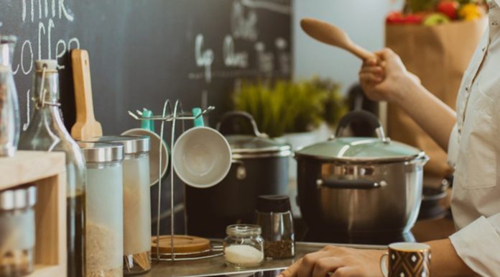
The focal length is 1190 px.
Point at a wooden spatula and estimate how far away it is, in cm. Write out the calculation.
Location: (83, 98)
Edge pixels: (79, 49), (87, 138)
Apparent size = √((87 - 79)² + (138 - 49)²) = 89 px
True size ≈ 15.5 cm
Distance = focal length × true size / apparent size = 1190 × 15.5 / 89 = 207.2 cm
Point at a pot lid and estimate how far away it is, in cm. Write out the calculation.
Location: (361, 150)
Edge pixels: (295, 152), (423, 152)
Apparent size = 423 - 295 = 128 px
True size ≈ 24.5 cm
Distance = focal length × true size / apparent size = 1190 × 24.5 / 128 = 227.8 cm
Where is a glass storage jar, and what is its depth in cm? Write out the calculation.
Location: (136, 203)
Edge pixels: (131, 135), (139, 273)
Apparent size = √((139 - 131)² + (273 - 135)²) = 138 px
True size ≈ 22.8 cm
Distance = focal length × true size / apparent size = 1190 × 22.8 / 138 = 196.6 cm
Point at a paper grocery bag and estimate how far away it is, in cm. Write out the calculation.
Location: (433, 73)
Edge pixels: (426, 172), (443, 24)
Apparent size = √((443 - 426)² + (172 - 24)²) = 149 px
True size ≈ 40.0 cm
Distance = focal length × true size / apparent size = 1190 × 40.0 / 149 = 319.5 cm
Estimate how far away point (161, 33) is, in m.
2.590
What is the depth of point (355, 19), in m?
4.286
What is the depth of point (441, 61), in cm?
319.3
